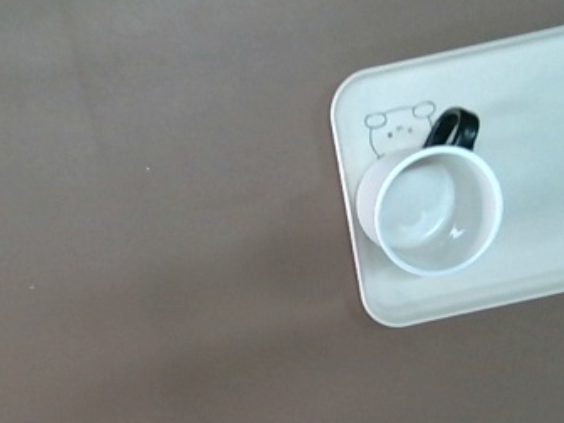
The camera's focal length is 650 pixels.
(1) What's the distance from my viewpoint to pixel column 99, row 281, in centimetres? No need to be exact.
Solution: 55 cm from the camera.
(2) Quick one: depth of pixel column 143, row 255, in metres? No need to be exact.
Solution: The depth is 0.55 m.
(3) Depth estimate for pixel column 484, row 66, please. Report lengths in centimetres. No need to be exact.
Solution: Looks like 57 cm.
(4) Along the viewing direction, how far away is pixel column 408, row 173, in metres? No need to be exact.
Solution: Its depth is about 0.57 m.
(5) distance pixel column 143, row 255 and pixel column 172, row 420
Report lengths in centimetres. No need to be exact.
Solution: Best guess: 15 cm.
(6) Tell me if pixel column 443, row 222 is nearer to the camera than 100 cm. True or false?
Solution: True
